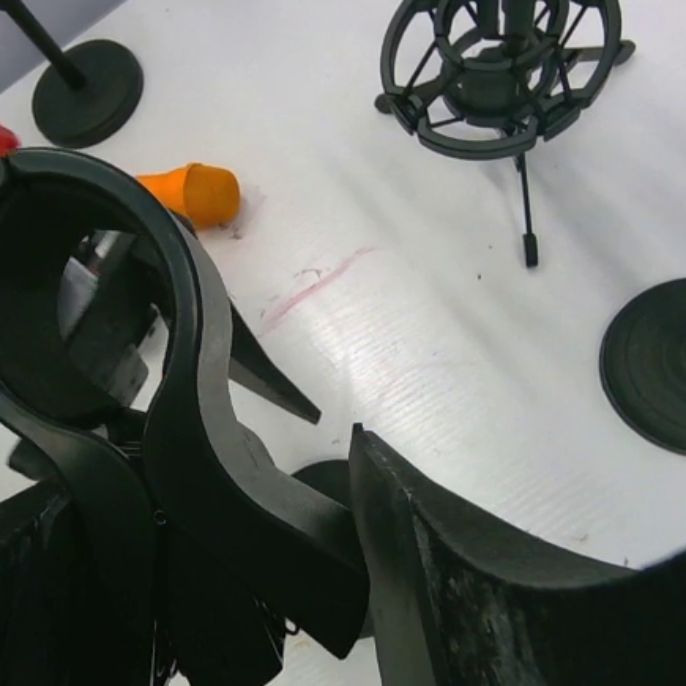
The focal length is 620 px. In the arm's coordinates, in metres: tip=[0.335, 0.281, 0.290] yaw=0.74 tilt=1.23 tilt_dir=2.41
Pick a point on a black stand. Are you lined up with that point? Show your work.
Black stand: pixel (683, 350)
Spot straight below the gripper: (378, 532)
Offset right in the picture ≈ 0.188 m
Offset up in the picture ≈ 0.094 m
Picture right, in the arm's axes = (cos(yaw), sin(yaw)) = (cos(0.74), sin(0.74)) = (0.738, 0.674)
Picture up, in the arm's axes = (-sin(yaw), cos(yaw)) = (-0.674, 0.738)
Move = offset right × picture right + offset up × picture up = 0.188 × (0.738, 0.674) + 0.094 × (-0.674, 0.738) = (0.075, 0.196) m
Target = tip + move = (0.335, 0.281) + (0.075, 0.196) = (0.410, 0.477) m
Length of the move = √(0.075² + 0.196²) = 0.210 m
Lined up (within 0.02 m)? 0.210 ≥ 0.02, so no
